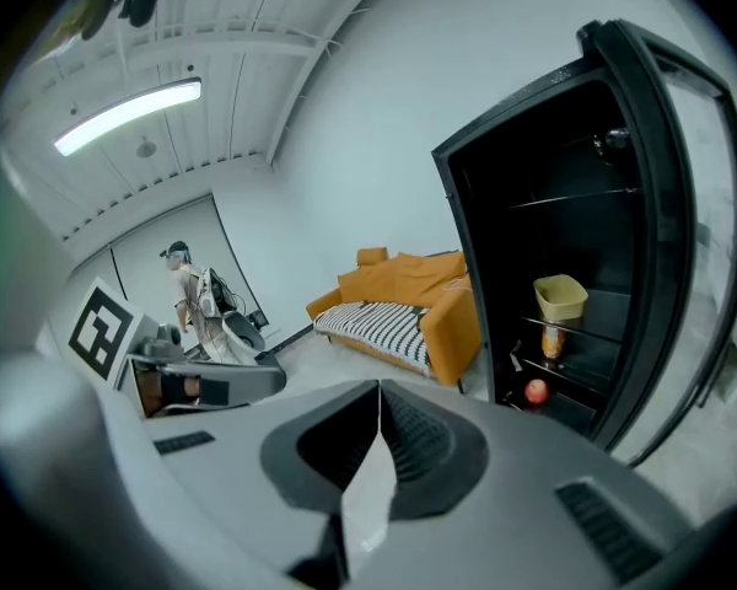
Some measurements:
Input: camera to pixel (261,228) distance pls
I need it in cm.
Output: 241.2cm.
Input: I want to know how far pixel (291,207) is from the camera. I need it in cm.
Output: 257.6cm.
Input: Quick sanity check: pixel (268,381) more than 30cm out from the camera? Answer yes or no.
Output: No.
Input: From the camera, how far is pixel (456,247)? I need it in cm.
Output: 110.4cm.
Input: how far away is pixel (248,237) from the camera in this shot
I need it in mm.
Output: 2334mm.
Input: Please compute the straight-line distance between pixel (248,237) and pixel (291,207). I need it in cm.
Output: 79.2cm.
